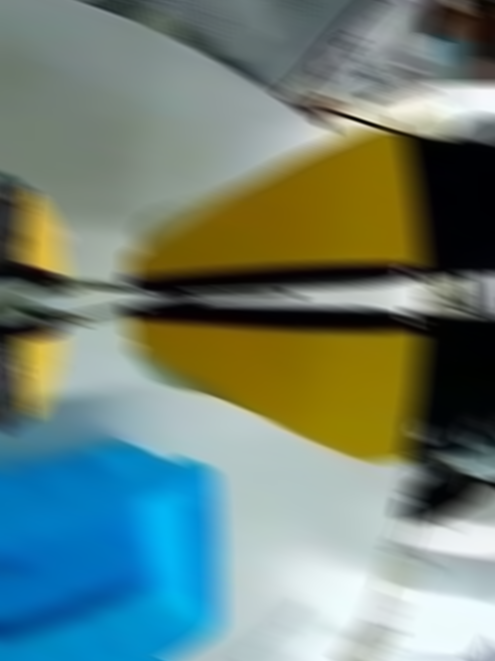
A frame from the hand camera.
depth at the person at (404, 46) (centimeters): 51.0
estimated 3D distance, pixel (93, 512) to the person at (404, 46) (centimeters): 87.3
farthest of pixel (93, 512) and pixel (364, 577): pixel (364, 577)
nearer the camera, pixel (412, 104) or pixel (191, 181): pixel (191, 181)
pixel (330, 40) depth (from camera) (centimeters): 20.4
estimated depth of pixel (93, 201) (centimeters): 14.4
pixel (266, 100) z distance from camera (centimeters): 24.5
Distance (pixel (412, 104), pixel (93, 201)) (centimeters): 369.0
